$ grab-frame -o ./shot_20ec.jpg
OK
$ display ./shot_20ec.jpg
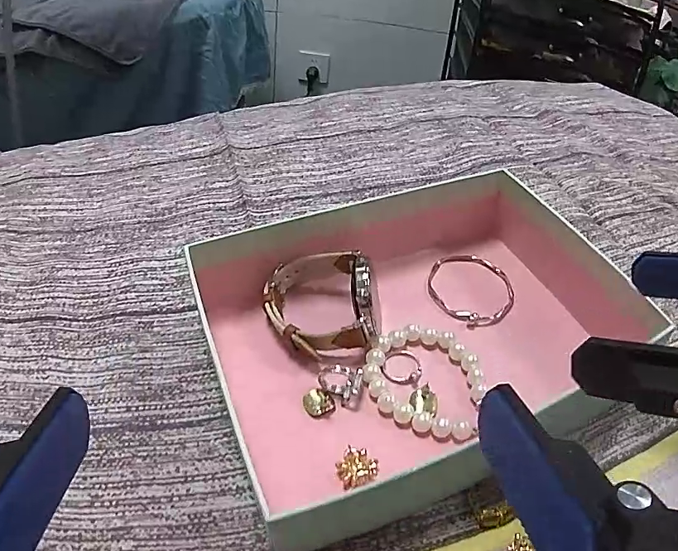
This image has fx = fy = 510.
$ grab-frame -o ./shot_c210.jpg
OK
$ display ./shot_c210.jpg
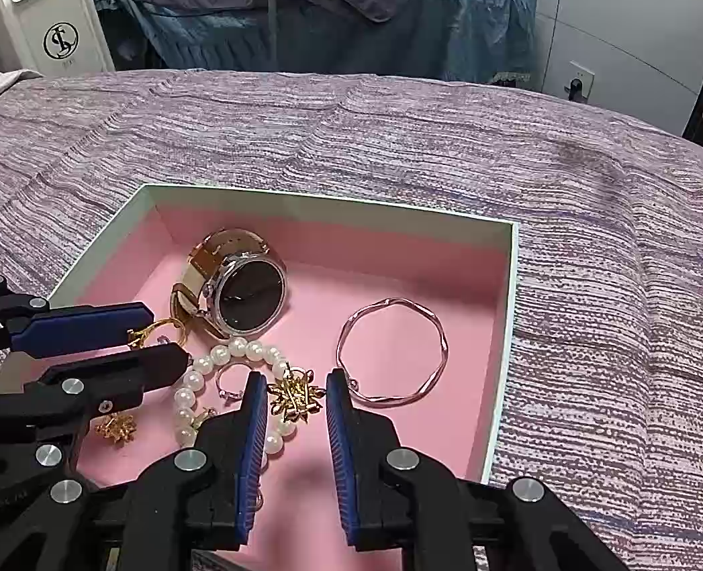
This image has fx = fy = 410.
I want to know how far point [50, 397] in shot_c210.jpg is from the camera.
9.0 centimeters
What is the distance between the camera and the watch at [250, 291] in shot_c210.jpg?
18.4 centimeters
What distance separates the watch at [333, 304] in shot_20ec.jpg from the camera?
28.4 centimeters
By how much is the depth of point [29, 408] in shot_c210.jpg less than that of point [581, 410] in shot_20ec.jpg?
12.0 centimeters
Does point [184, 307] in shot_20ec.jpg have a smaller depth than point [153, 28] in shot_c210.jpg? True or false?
true
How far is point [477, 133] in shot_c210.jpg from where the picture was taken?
28.5 centimeters
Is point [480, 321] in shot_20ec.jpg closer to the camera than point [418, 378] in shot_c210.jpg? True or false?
false
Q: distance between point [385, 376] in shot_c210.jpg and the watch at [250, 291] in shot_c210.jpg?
7.2 centimeters
